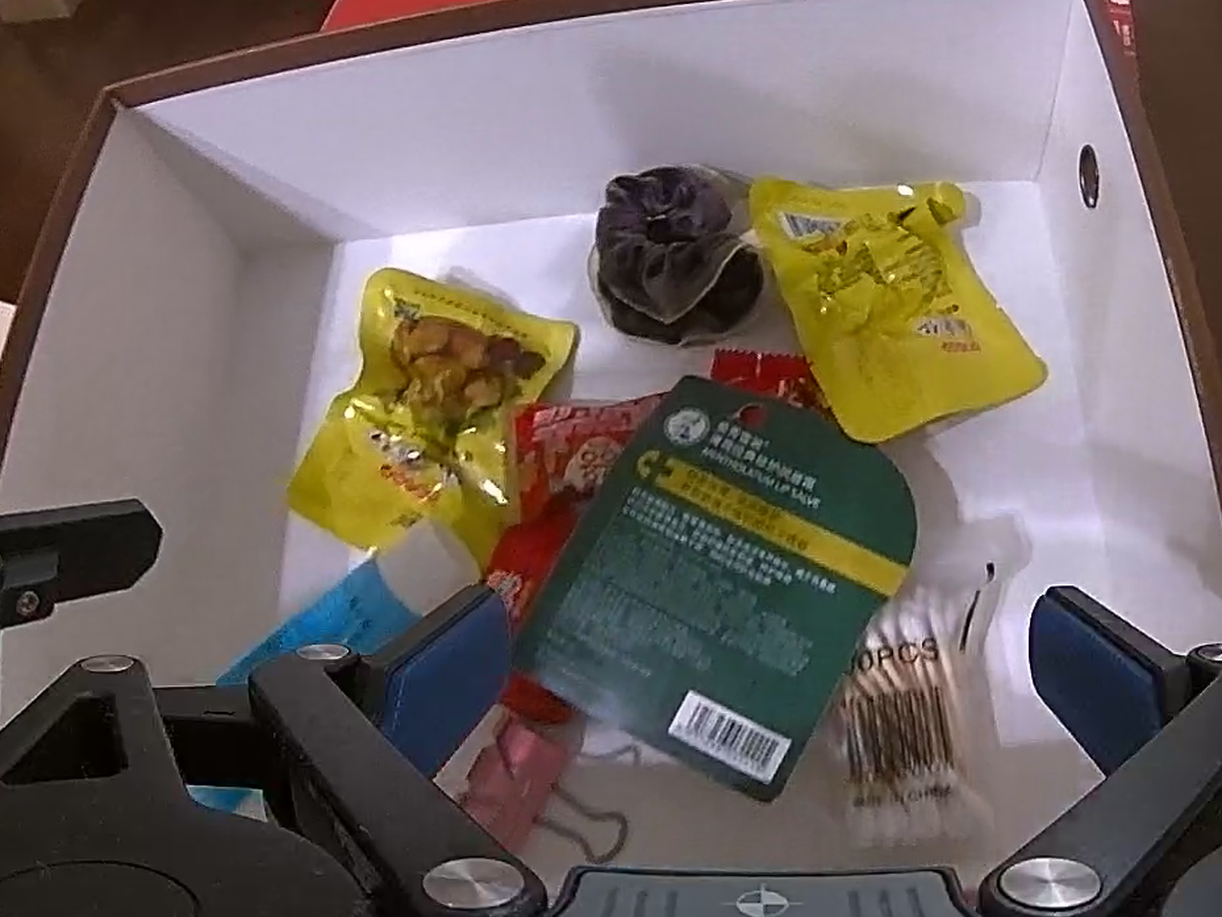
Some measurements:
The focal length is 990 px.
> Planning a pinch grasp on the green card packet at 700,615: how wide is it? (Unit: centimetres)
8.5 cm wide.
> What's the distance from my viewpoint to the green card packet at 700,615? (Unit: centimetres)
About 26.8 cm.
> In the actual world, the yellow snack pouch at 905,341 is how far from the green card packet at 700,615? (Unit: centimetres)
About 11.0 cm, straight-line.
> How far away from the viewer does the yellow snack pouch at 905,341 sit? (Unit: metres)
0.314 m from the camera.
